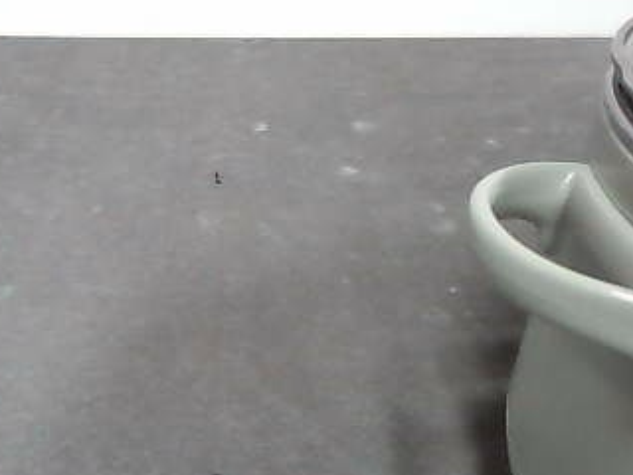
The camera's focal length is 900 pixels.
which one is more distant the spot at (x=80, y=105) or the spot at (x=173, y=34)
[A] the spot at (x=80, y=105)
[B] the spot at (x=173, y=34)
[B]

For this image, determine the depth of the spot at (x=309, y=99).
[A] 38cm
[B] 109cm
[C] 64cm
[C]

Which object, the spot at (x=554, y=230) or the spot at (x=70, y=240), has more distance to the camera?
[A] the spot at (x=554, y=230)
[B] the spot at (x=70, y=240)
[B]

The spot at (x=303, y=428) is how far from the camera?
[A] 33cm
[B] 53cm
[A]

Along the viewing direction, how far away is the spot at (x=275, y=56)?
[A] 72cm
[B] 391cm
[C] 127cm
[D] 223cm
[A]

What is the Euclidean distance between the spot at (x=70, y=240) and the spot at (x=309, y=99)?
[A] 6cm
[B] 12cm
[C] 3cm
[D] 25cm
[D]

